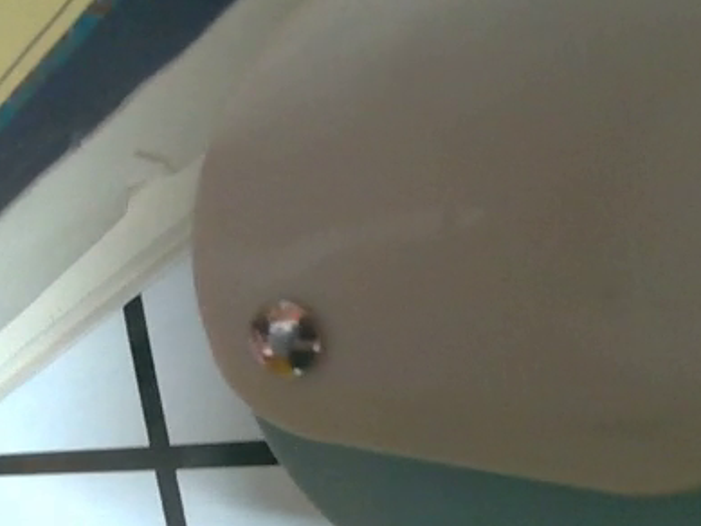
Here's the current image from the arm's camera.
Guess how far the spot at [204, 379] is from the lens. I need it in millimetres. 103 mm
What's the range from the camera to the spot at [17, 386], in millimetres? 116 mm
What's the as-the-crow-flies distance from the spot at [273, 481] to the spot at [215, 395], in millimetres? 15 mm
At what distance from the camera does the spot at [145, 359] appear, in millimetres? 106 mm
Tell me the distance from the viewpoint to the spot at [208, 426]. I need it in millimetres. 103 mm
